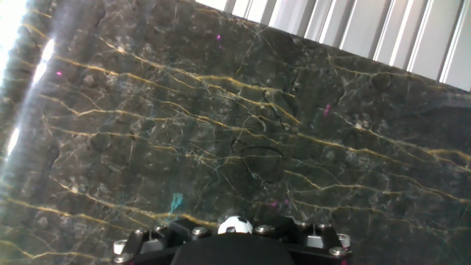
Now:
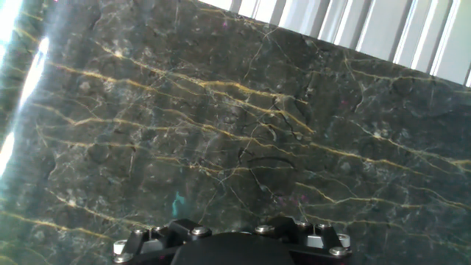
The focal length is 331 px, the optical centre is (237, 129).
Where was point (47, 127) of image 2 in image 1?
[52, 117]
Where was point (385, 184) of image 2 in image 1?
[367, 172]
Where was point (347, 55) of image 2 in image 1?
[331, 53]
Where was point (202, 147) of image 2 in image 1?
[197, 137]
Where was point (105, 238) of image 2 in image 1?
[105, 224]
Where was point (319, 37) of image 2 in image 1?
[305, 36]
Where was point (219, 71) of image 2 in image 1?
[214, 66]
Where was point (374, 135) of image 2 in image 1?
[356, 126]
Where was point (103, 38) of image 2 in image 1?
[107, 35]
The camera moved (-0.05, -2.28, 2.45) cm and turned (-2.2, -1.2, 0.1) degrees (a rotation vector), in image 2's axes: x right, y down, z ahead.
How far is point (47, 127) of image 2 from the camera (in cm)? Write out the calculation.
Match in image 1: (52, 117)
Lens distortion: small
Without the rotation = (52, 117) rotated by (2.2, 1.2, -0.1) degrees = (61, 105)
Shift in y = 105 − 127 = -22 px
Pixels from centre = 105 − 129 = -24 px
Depth = (focal length × move down − pixels from centre × move ahead) / shift = (331 × (-2.28) − (-24) × 2.45) / (-22) = (-754.68 − (-58.8)) / (-22) = -695.88 / (-22) = 31.6 cm
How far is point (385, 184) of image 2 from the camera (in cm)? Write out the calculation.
Match in image 1: (367, 172)
Lens distortion: small
Without the rotation = (367, 172) rotated by (2.2, 1.2, -0.1) degrees = (375, 159)
Shift in y = 159 − 184 = -25 px
Pixels from centre = 159 − 129 = 30 px
Depth = (focal length × move down − pixels from centre × move ahead) / shift = (331 × (-2.28) − 30 × 2.45) / (-25) = (-754.68 − 73.5) / (-25) = -828.18 / (-25) = 33.1 cm
